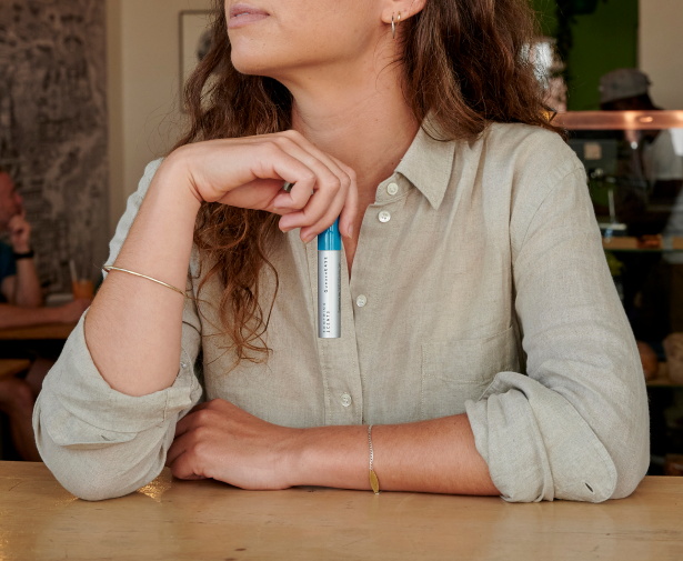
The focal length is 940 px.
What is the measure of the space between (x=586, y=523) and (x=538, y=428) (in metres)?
0.13

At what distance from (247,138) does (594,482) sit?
59 centimetres

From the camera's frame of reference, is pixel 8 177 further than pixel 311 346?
Yes

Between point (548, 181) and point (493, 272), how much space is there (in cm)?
15

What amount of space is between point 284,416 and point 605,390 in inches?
19.1

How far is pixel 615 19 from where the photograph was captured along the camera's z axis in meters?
4.16

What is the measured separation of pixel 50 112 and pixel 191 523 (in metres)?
3.66

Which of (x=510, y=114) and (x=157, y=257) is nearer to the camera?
(x=157, y=257)

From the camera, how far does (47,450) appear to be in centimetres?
115

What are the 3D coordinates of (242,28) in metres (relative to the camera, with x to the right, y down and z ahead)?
(-0.14, -0.34, 1.28)

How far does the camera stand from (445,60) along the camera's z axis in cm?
147

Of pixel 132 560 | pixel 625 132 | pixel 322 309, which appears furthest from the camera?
pixel 625 132

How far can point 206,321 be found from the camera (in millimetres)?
1395

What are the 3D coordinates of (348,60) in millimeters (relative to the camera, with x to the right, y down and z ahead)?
(10, -326, 1388)

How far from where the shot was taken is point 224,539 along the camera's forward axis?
3.08 ft

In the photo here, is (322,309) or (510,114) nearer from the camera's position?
(322,309)

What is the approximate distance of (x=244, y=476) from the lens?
113cm

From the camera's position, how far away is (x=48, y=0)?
14.1 ft

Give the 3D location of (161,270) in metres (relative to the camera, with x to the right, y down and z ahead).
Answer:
(-0.22, -0.01, 1.15)

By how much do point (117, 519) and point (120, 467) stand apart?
0.30 feet

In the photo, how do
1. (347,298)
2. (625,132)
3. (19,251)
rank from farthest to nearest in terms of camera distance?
(19,251), (625,132), (347,298)

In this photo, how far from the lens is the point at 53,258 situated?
4.34 m

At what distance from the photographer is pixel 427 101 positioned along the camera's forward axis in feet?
4.76
